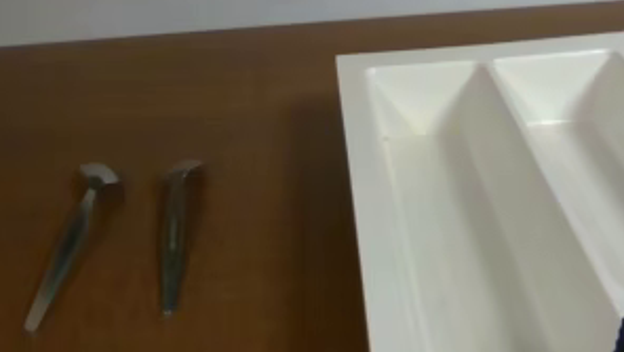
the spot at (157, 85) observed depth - 21.4 inches
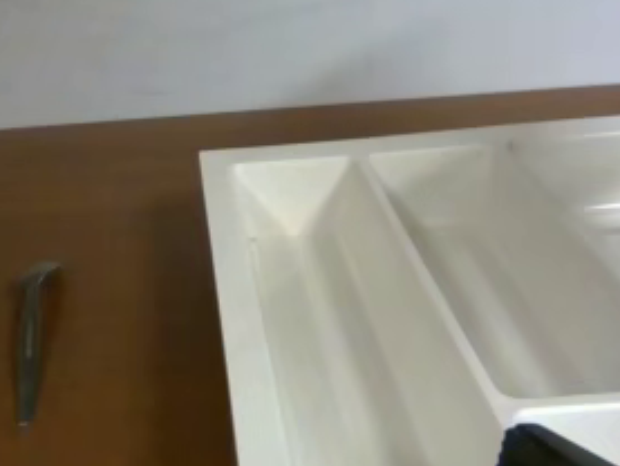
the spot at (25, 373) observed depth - 13.5 inches
